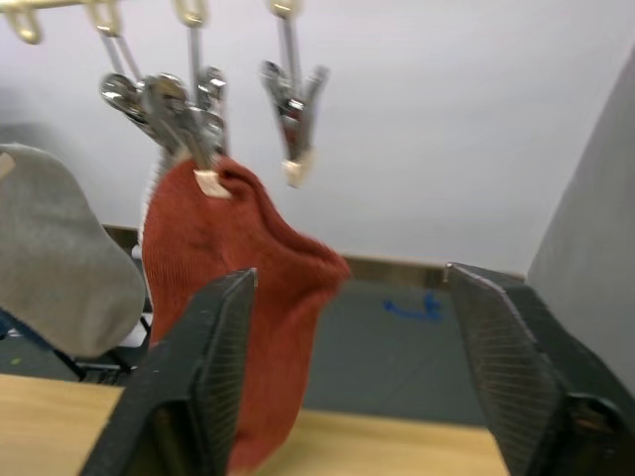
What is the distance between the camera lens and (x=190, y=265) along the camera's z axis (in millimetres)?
195

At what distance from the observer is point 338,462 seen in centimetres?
27.3

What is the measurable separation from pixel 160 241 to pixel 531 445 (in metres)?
0.17

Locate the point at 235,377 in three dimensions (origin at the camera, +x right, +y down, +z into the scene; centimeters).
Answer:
(-1.7, 2.9, 7.8)

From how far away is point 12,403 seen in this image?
0.32 m

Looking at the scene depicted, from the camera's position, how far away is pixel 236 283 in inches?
3.42

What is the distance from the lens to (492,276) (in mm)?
86

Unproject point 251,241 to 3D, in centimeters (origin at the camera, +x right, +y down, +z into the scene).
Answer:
(-3.1, 0.3, 18.2)

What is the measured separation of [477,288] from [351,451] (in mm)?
241

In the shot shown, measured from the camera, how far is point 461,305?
0.317 feet

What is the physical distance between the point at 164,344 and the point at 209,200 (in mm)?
124

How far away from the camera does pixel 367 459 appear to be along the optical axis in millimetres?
274

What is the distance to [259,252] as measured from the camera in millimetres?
183

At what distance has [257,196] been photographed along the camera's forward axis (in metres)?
0.18

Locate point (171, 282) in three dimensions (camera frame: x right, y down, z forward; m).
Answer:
(-0.076, 0.025, 0.199)
